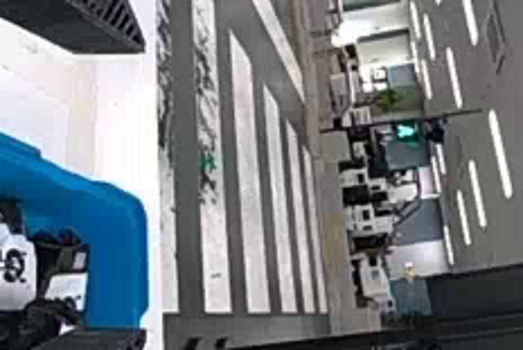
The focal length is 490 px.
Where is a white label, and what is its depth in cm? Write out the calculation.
Pixel: (5, 283)
Opposite edges: (1, 224), (1, 310)
Apparent size = 310 - 224 = 86 px
Real size ≈ 6.3 cm
Distance = focal length × real size / apparent size = 490 × 6.3 / 86 = 35.9 cm
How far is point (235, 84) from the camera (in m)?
3.870
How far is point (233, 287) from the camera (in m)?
3.157
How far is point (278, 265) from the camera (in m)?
4.332
